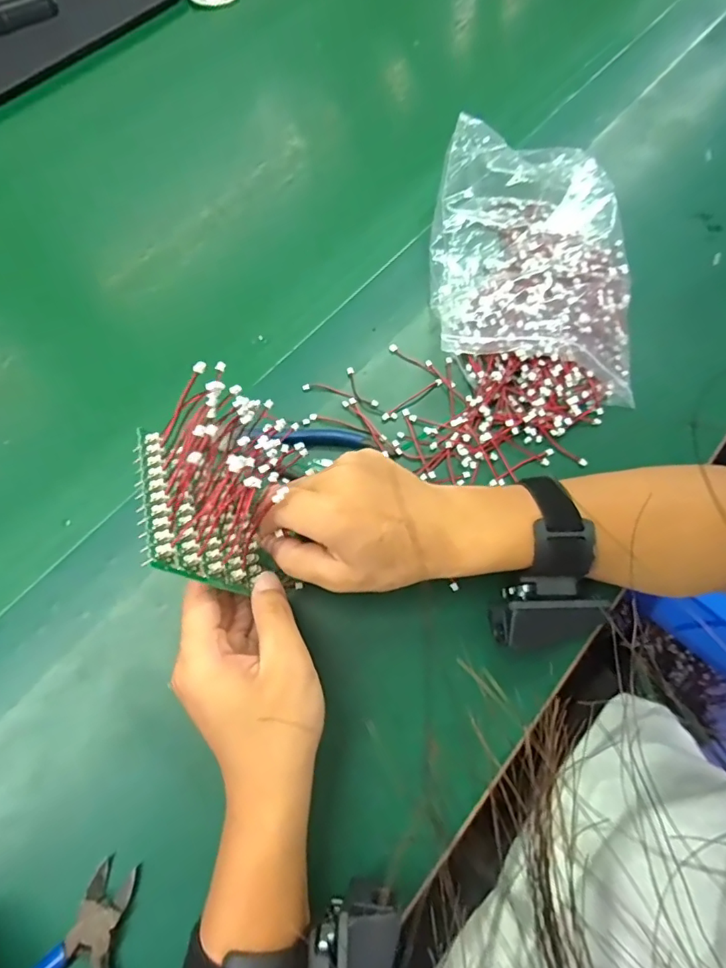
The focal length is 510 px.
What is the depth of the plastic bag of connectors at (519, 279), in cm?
40.6
